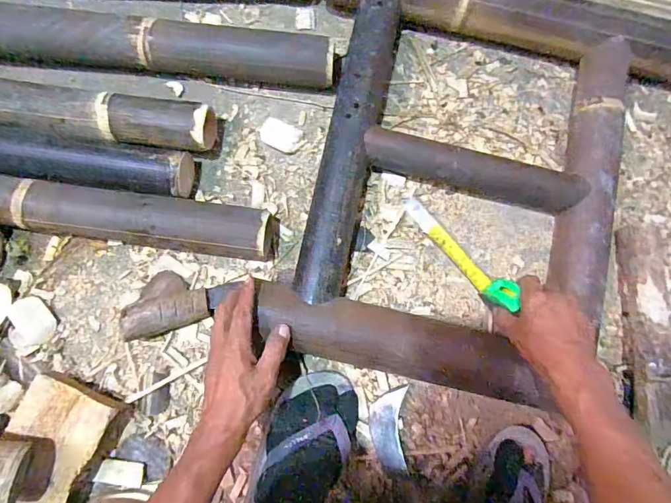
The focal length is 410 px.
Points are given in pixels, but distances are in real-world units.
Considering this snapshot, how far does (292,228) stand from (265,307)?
138 millimetres

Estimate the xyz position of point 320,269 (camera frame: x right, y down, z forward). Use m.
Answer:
(-0.019, 0.023, 0.526)

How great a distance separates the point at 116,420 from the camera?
1.777 ft

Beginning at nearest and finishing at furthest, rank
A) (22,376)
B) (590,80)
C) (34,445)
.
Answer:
(34,445) < (22,376) < (590,80)

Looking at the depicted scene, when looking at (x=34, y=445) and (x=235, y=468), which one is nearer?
(x=34, y=445)

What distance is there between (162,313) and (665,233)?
0.72 metres

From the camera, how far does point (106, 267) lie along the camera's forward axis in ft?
1.93

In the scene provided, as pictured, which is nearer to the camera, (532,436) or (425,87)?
(532,436)

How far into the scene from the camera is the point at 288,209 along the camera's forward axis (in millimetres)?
608

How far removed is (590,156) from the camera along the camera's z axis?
1.888 ft

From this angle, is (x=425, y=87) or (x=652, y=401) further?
(x=425, y=87)

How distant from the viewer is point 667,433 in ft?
1.67

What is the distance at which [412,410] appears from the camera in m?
0.57

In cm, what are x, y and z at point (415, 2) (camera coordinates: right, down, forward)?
(11.3, -35.0, 58.2)

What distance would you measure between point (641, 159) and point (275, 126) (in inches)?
21.89

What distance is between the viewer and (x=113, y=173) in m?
0.55

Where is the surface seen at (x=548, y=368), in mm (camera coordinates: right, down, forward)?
(216, 119, 419)

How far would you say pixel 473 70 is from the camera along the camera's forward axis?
0.64 meters

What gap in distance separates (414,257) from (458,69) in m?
0.30

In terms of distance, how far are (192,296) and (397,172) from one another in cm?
33.8

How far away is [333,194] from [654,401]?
481mm

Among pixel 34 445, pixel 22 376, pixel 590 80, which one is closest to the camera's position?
pixel 34 445

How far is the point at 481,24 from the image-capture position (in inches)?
23.08
